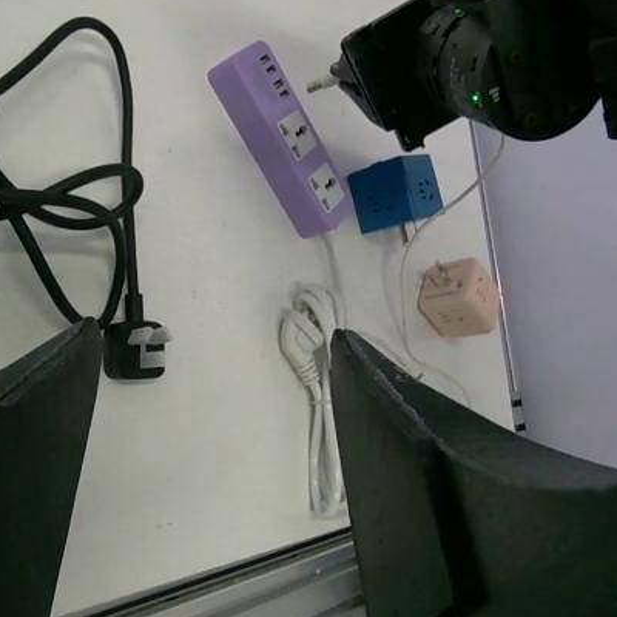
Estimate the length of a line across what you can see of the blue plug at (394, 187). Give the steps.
Actual span ≈ 5.8 cm
Edges: (387, 160), (403, 223)
Span in the image = √((403 − 387)² + (223 − 160)²) = 65 px
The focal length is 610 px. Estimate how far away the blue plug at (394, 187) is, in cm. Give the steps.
Distance from the camera = focal length × actual span / span in the image = 610 × 5.8 / 65 = 54.4 cm
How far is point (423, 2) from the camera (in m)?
0.323
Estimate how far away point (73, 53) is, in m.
0.392
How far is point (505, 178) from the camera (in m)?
0.818
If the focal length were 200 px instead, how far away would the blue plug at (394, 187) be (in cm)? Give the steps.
Distance from the camera = focal length × actual span / span in the image = 200 × 5.8 / 65 = 17.8 cm
